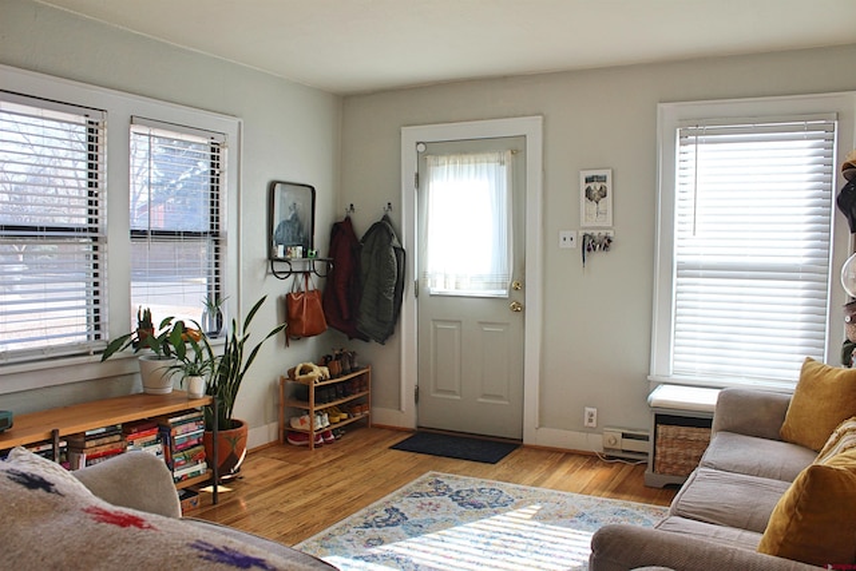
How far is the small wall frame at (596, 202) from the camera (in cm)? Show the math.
Edge pixels: (596, 169), (596, 228)
Real span: about 37.4 cm
Apparent span = 228 - 169 = 59 px
Focal length: about 720 px
Depth = focal length * real span / apparent span = 720 * 37.4 / 59 = 456.4 cm
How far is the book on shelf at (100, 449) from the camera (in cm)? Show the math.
Edge pixels: (68, 449), (123, 448)
Real span: about 24.5 cm
Apparent span = sqrt((123 - 68)^2 + (449 - 448)^2) = 55 px
Depth = focal length * real span / apparent span = 720 * 24.5 / 55 = 320.7 cm
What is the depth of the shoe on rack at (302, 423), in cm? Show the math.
Edge pixels: (289, 422), (318, 422)
Real span: about 19.5 cm
Apparent span = 318 - 289 = 29 px
Depth = focal length * real span / apparent span = 720 * 19.5 / 29 = 484.1 cm
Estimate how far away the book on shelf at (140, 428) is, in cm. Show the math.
Edge pixels: (123, 429), (157, 426)
Real span: about 16.3 cm
Apparent span = sqrt((157 - 123)^2 + (429 - 426)^2) = 34 px
Depth = focal length * real span / apparent span = 720 * 16.3 / 34 = 345.2 cm
